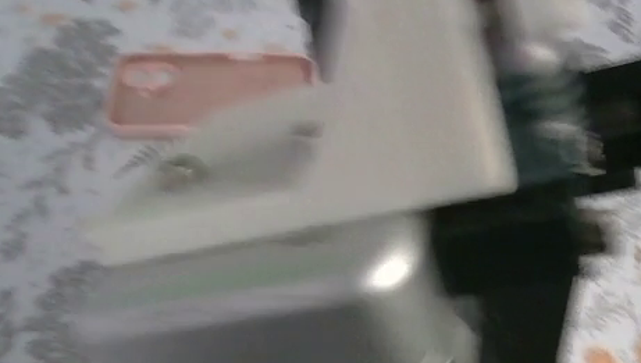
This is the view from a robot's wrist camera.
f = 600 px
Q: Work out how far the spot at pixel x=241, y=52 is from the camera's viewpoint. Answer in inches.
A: about 20.2in
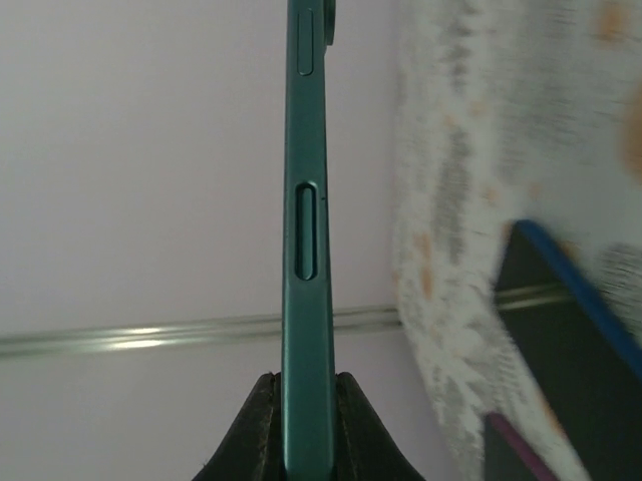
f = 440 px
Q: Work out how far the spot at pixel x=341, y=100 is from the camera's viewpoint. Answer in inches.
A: about 20.8in
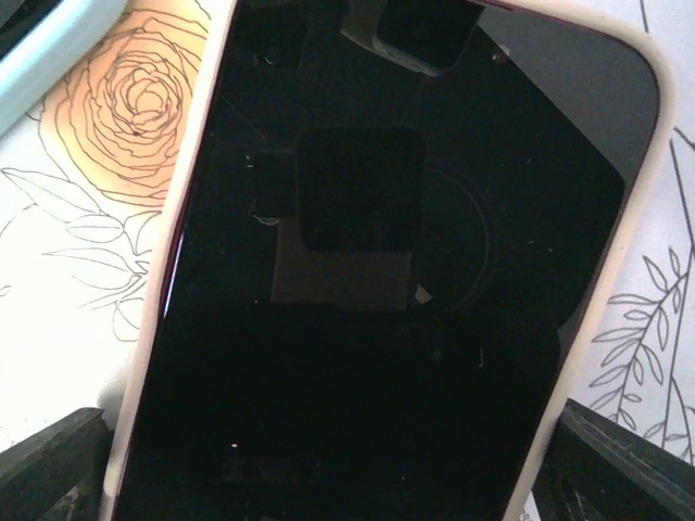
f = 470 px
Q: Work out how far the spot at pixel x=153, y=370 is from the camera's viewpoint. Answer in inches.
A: about 3.3in
